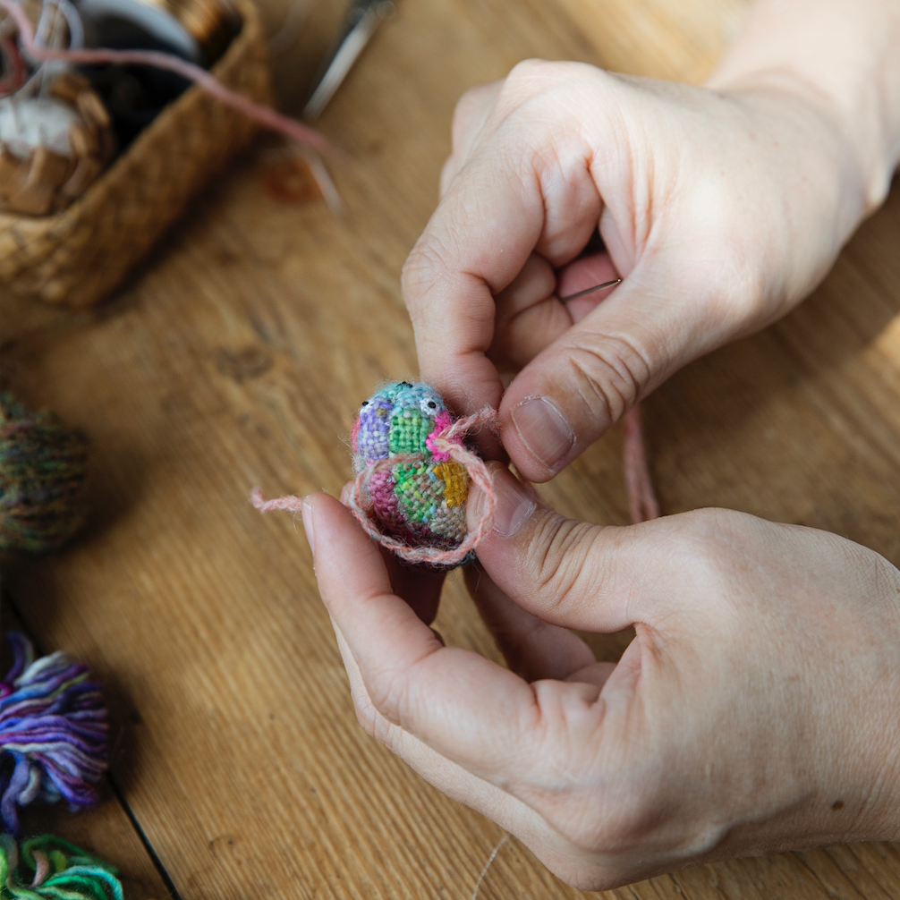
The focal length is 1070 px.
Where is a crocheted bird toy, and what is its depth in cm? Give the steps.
Pixel: (414, 477)
Edges: (377, 391), (452, 567)
Apparent size = sqrt((452 - 377)^2 + (567 - 391)^2) = 191 px
Actual size ≈ 3.8 cm
Distance = focal length * actual size / apparent size = 1070 * 3.8 / 191 = 21.3 cm
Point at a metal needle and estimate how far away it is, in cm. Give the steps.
Pixel: (590, 290)
Edges: (560, 301), (621, 279)
Apparent size = sqrt((621 - 560)^2 + (301 - 279)^2) = 65 px
Actual size ≈ 1.5 cm
Distance = focal length * actual size / apparent size = 1070 * 1.5 / 65 = 24.7 cm
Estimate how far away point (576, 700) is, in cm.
19.0
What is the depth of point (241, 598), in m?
0.259
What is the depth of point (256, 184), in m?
0.312
